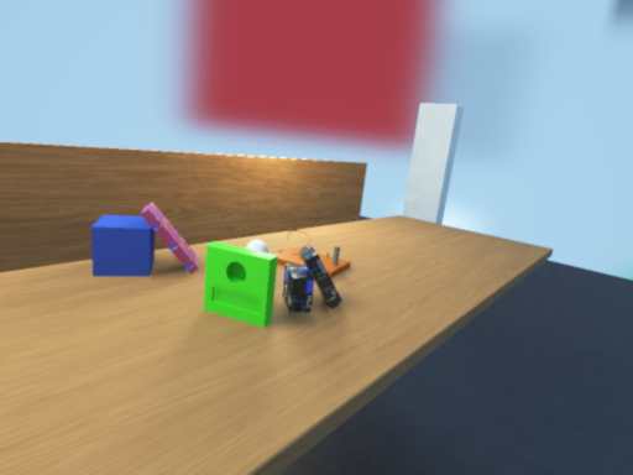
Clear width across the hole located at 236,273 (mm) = 38 millimeters
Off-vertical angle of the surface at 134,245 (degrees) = 0°
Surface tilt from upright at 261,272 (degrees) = 0°
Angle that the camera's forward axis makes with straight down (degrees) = 77°
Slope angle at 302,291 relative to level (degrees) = 90°
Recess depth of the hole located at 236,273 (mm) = 19 millimeters
